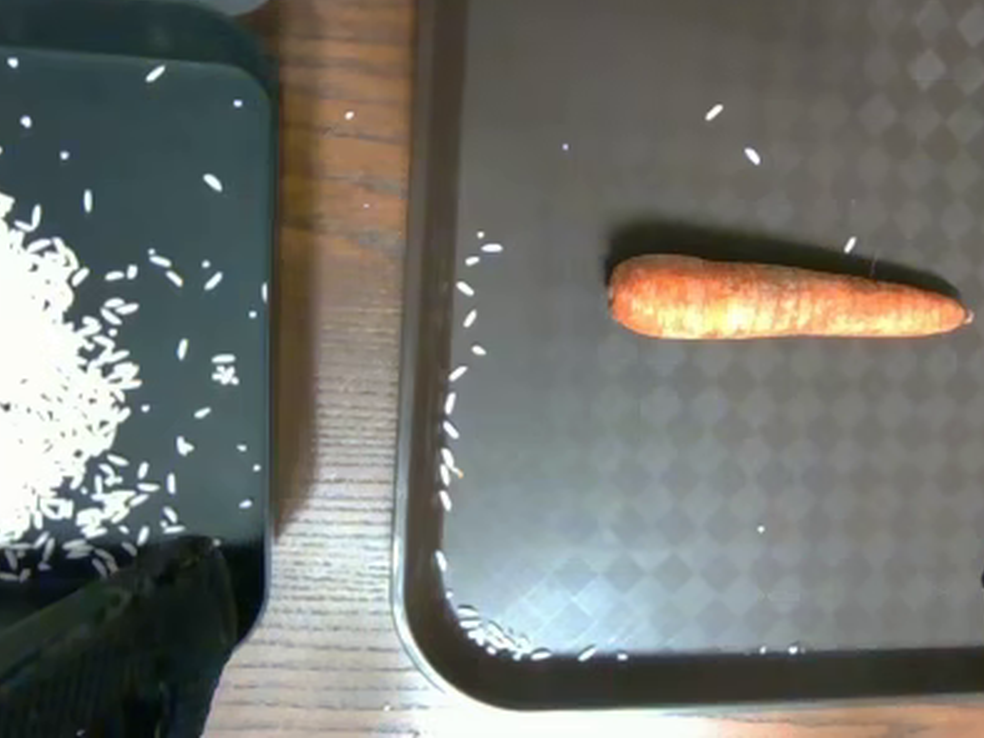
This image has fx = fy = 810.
Aiming the tool tip at the black tray at (130, 138) without moving forward requires 145 millimetres left and 5 millimetres up.
The carrot stick at (683, 297) lies roughly 171 millimetres from the fingertips.
To be level with the black tray at (130, 138), the gripper must still advance 171 millimetres.
